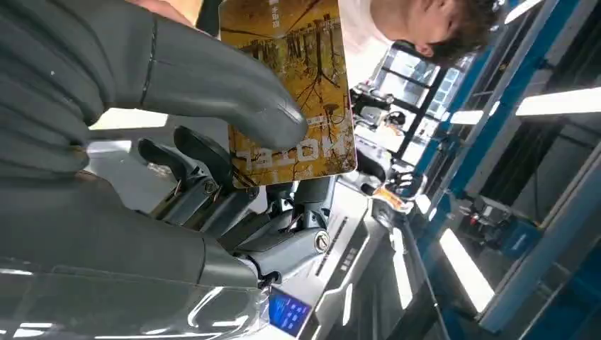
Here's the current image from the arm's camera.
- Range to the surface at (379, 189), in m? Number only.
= 1.979
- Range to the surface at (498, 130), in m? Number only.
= 3.613
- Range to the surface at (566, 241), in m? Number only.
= 1.813
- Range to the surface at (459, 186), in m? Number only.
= 3.783
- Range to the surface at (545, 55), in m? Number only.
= 3.487
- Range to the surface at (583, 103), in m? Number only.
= 2.225
